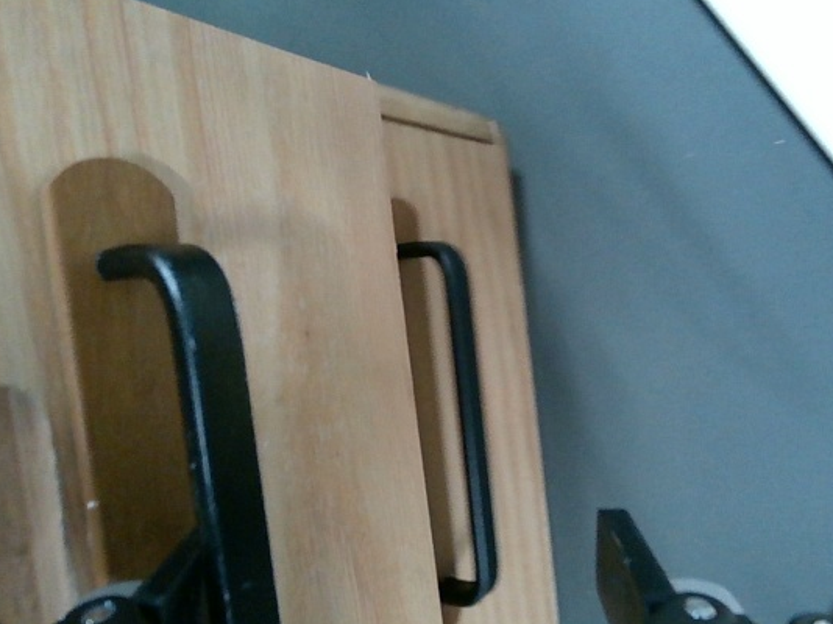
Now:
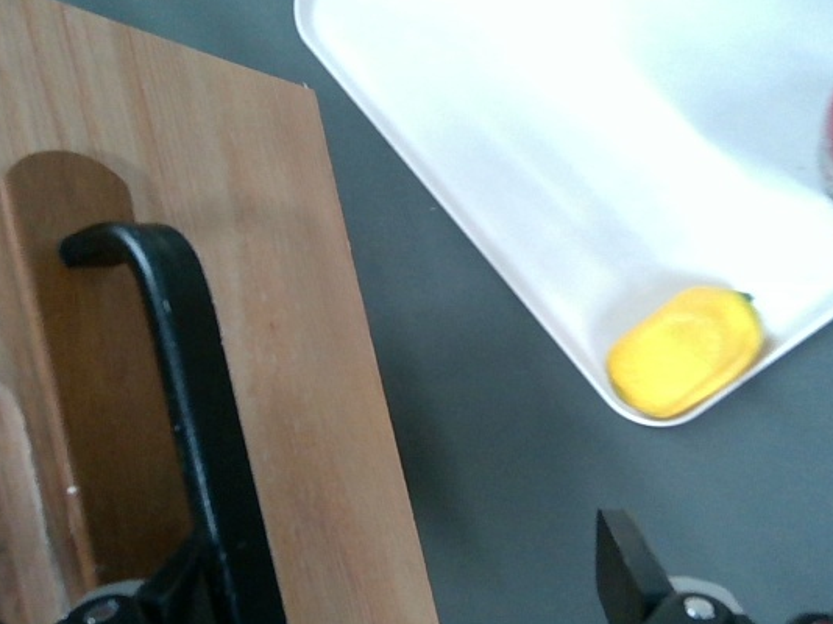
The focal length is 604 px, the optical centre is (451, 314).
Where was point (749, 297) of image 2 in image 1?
out of view
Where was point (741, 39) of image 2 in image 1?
out of view
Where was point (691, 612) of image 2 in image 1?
on the gripper
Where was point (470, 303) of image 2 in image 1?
[832, 268]
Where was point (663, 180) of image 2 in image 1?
out of view
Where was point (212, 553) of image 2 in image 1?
on the gripper
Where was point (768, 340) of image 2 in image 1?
out of view
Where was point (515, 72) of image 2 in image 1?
out of view
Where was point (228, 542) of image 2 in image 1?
on the gripper
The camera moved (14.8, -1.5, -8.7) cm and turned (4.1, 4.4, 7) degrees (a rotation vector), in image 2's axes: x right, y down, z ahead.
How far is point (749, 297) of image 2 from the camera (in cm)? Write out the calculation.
Match in image 1: out of view, so can't triangulate
Estimated depth ≈ 30.3 cm
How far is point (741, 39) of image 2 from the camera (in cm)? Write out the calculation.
Match in image 1: out of view, so can't triangulate
Estimated depth ≈ 29.9 cm
